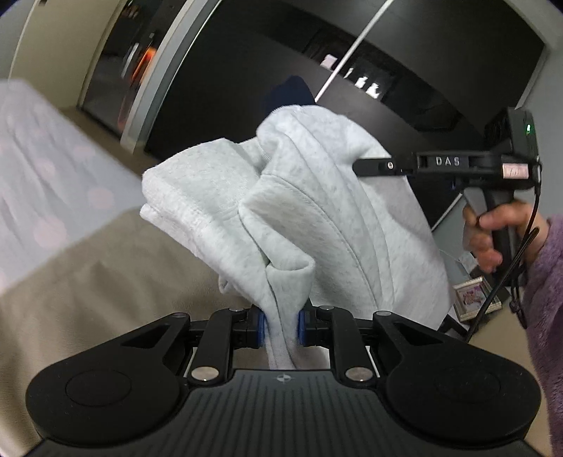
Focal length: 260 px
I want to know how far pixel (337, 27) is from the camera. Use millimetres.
Around 988 mm.
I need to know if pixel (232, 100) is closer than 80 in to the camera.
Yes.
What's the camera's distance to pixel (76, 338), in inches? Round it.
Around 7 in.
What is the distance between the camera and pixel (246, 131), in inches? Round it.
Around 52 in.
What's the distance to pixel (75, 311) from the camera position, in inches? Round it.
Around 8 in.
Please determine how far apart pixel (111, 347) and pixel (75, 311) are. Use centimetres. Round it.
Around 22 cm.
